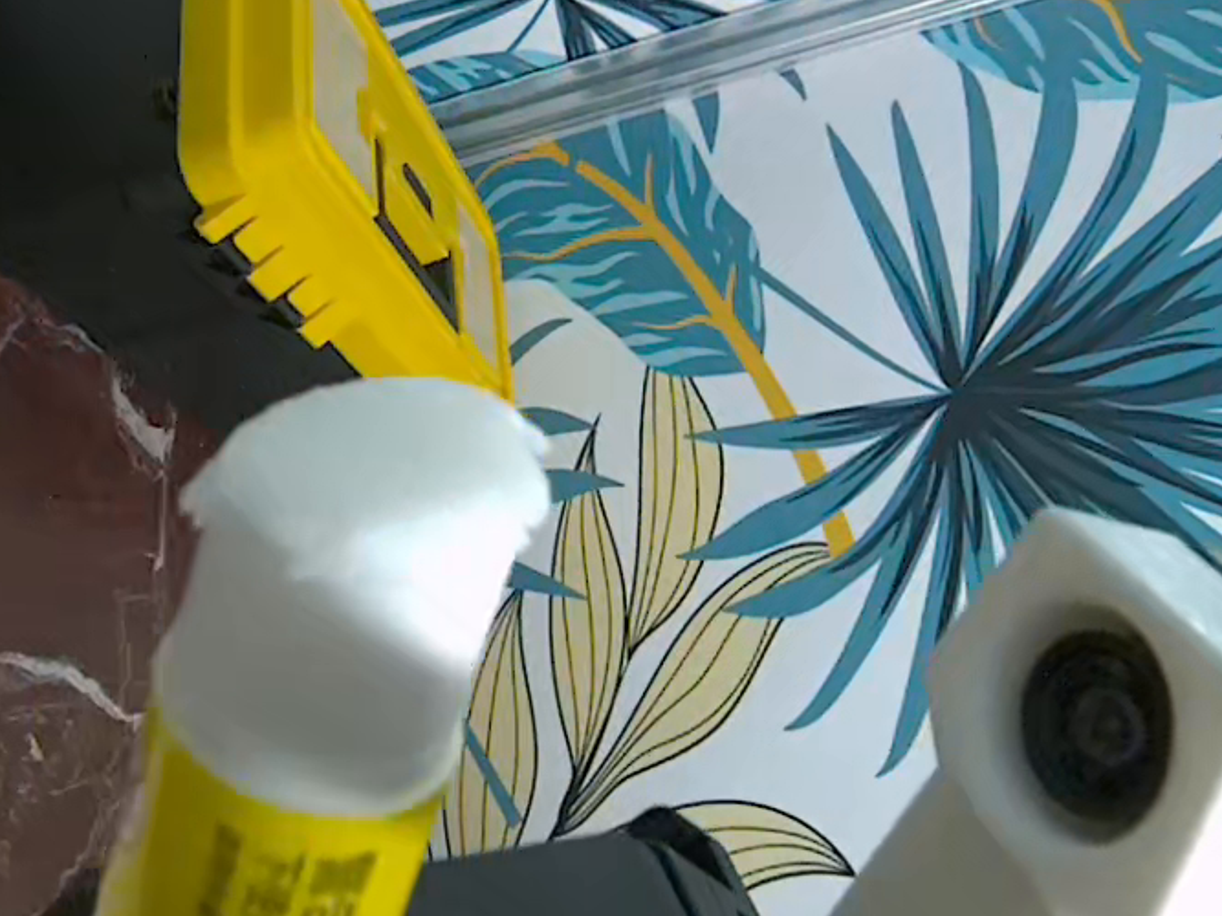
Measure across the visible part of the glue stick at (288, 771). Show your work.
Physical size ≈ 2.2 cm
Opposite edges: (146, 722), (432, 821)
Size in the image = √((432 - 146)² + (821 - 722)²) = 303 px
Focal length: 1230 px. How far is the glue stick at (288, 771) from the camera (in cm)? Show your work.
Depth = focal length · physical size / size in the image = 1230 · 2.2 / 303 = 8.9 cm
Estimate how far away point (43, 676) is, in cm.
57.6
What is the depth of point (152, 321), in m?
0.632
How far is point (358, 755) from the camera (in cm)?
8.8
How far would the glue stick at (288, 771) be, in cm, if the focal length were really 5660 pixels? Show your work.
Depth = focal length · physical size / size in the image = 5660 · 2.2 / 303 = 41.1 cm
